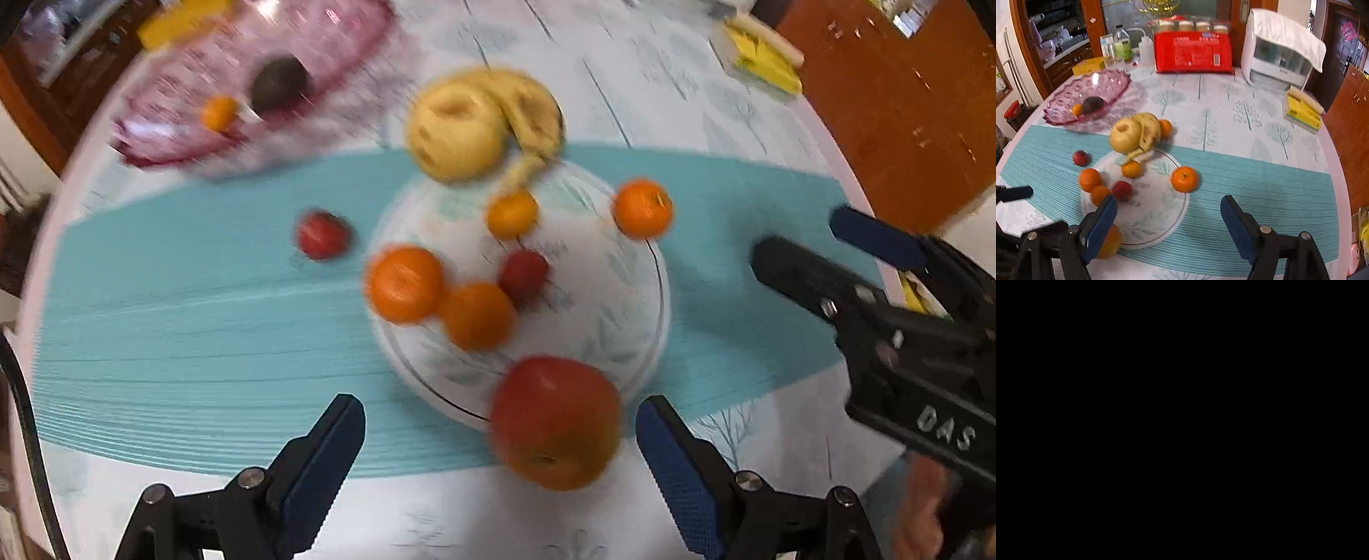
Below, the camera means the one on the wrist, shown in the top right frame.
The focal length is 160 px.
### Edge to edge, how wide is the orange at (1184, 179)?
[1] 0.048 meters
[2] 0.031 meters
1

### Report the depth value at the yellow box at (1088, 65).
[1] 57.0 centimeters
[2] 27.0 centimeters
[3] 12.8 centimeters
1

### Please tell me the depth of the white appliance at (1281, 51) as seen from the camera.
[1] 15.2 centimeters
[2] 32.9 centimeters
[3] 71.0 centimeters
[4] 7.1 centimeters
2

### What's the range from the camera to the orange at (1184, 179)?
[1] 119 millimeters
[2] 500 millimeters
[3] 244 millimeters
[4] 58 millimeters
3

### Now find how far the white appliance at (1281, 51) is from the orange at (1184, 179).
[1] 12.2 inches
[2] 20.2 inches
2

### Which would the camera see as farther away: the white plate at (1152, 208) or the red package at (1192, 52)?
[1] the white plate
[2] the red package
2

